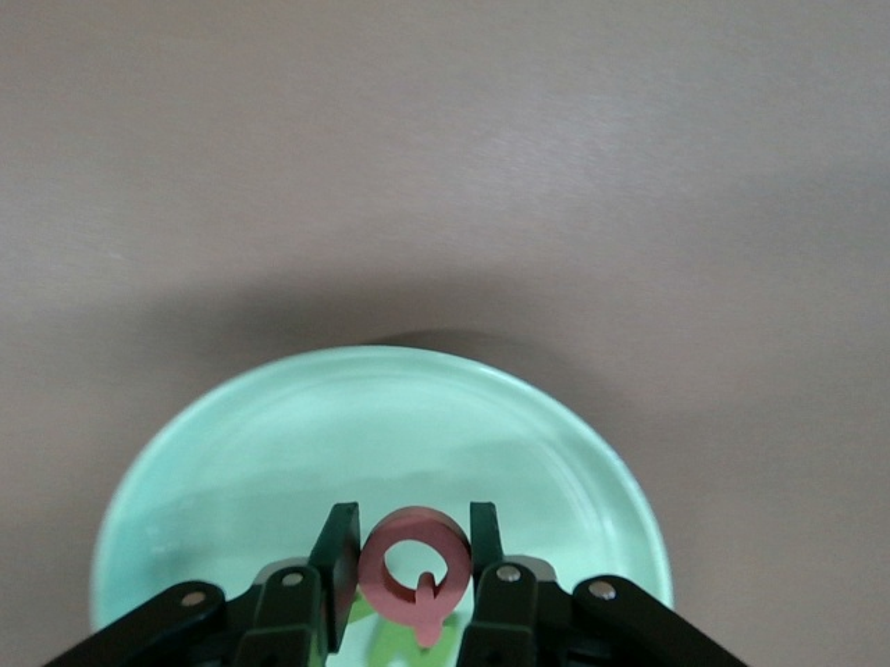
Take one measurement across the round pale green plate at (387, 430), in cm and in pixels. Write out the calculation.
Real size ~ 16.7 cm
Edge pixels: (117, 491), (627, 470)
Size in the image = sqrt((627 - 117)**2 + (491 - 470)**2) = 510 px
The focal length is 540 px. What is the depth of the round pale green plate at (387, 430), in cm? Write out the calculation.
Depth = focal length * real size / size in the image = 540 * 16.7 / 510 = 17.7 cm
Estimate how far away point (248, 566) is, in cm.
20.4
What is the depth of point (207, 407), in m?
0.173
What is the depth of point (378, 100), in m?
0.179
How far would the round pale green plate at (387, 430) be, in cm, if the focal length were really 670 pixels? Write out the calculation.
Depth = focal length * real size / size in the image = 670 * 16.7 / 510 = 21.9 cm
